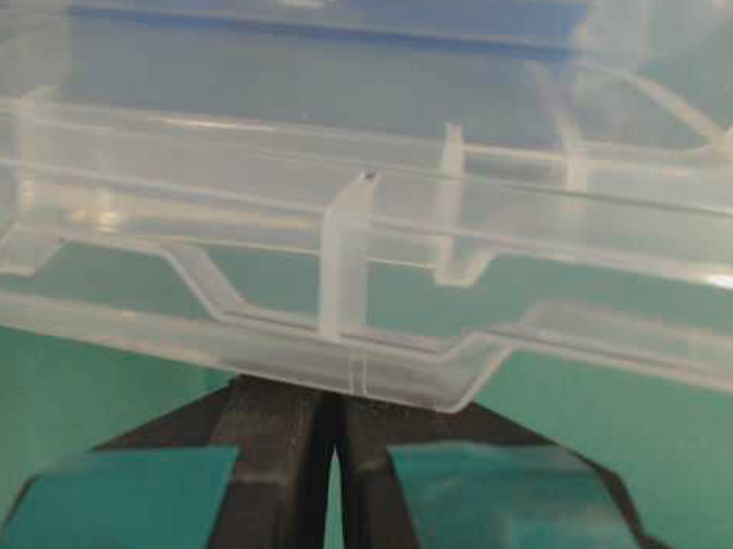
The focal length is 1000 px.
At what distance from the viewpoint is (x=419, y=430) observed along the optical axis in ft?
0.337

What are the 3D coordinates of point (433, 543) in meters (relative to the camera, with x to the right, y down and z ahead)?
(0.005, 0.021, 0.076)

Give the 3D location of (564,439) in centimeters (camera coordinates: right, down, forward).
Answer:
(6.9, 5.8, 35.1)

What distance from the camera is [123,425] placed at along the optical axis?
355 mm

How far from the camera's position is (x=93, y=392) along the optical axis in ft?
1.156

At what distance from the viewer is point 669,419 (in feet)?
1.137

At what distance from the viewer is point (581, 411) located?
0.347 metres

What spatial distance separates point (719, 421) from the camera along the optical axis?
34.6 cm

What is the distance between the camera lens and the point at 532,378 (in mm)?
344

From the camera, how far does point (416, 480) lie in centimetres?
8.6

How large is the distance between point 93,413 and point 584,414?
17.4cm

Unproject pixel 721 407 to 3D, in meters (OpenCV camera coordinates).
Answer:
(0.121, 0.045, 0.345)

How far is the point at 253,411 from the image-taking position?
0.340 feet
